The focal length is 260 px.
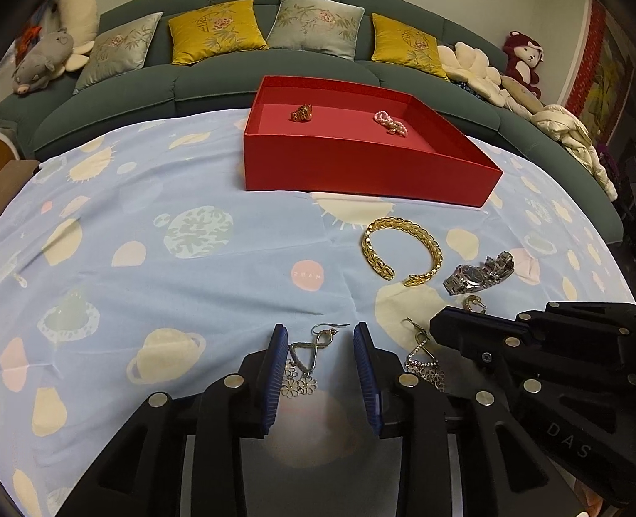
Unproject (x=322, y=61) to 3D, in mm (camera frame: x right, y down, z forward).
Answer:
(13, -743, 762)

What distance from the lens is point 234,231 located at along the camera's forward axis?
0.546 feet

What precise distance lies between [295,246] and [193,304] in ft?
0.239

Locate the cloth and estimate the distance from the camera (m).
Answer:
[195,189], 0.191 m

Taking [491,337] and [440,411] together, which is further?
[491,337]

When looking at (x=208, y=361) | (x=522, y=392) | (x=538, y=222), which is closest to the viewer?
(x=522, y=392)

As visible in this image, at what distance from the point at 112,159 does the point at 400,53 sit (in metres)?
1.305

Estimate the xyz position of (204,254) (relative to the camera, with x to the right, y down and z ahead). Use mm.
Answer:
(-72, -3, 152)

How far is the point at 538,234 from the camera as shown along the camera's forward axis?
0.234 meters

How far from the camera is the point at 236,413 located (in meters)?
0.065

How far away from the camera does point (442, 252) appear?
0.594 ft

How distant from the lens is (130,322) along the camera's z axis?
0.113 meters

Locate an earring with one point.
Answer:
[306, 359]

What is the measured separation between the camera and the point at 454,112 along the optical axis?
0.838 metres

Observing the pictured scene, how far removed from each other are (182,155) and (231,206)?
0.107 metres

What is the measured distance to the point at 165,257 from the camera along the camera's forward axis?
14.7 centimetres

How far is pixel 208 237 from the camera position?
0.162m

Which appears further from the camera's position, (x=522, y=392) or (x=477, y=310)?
(x=477, y=310)

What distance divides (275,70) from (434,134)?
655 millimetres
